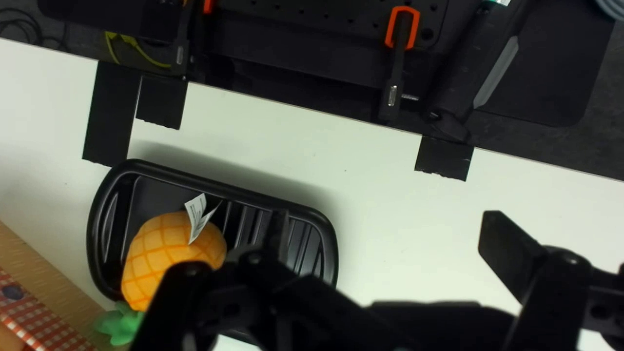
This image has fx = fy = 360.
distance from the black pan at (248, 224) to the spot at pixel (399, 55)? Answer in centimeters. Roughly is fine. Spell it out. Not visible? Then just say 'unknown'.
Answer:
Twenty-three centimetres.
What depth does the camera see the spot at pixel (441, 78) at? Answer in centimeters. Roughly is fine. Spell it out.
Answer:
Thirty-five centimetres.
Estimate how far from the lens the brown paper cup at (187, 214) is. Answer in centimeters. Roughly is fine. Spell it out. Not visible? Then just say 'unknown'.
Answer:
unknown
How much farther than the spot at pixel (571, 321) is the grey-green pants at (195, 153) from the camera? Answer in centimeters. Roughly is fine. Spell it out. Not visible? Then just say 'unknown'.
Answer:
unknown
